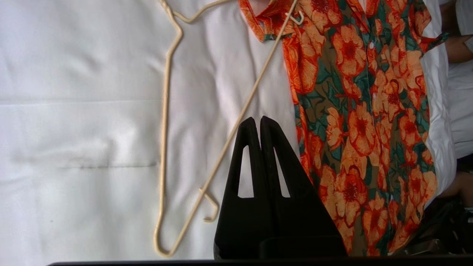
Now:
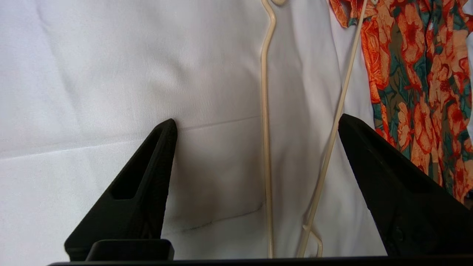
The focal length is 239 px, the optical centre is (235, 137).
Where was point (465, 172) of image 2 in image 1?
[423, 182]
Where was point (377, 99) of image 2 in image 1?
[296, 101]
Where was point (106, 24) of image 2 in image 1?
[37, 30]
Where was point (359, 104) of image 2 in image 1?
[277, 104]
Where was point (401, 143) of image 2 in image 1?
[330, 143]
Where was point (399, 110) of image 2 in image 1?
[328, 114]
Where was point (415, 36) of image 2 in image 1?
[355, 53]
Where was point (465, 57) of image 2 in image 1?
[421, 75]
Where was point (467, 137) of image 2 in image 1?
[425, 149]
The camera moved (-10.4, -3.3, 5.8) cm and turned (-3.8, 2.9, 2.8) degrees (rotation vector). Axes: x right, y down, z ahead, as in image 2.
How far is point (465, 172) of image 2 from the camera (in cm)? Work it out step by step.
Match in image 1: (423, 182)
Lens distortion: small
With the camera's turn undone = (423, 182) rotated by (3.8, -2.9, -2.8) degrees = (404, 156)
Parallax in x = 404 − 465 = -61 px
Pixels from centre = 404 − 235 = 169 px
Depth = (focal length × move right − pixels from centre × move ahead) / parallax = (239 × (-10.4) − 169 × 5.8) / (-61) = (-2485.6 − 980.2) / (-61) = -3465.8 / (-61) = 56.8 cm
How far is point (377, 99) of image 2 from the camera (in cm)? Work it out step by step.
Match in image 1: (296, 101)
Lens distortion: small
With the camera's turn undone = (296, 101) rotated by (3.8, -2.9, -2.8) degrees = (282, 82)
Parallax in x = 282 − 377 = -95 px
Pixels from centre = 282 − 235 = 47 px
Depth = (focal length × move right − pixels from centre × move ahead) / parallax = (239 × (-10.4) − 47 × 5.8) / (-95) = (-2485.6 − 272.6) / (-95) = -2758.2 / (-95) = 29.0 cm
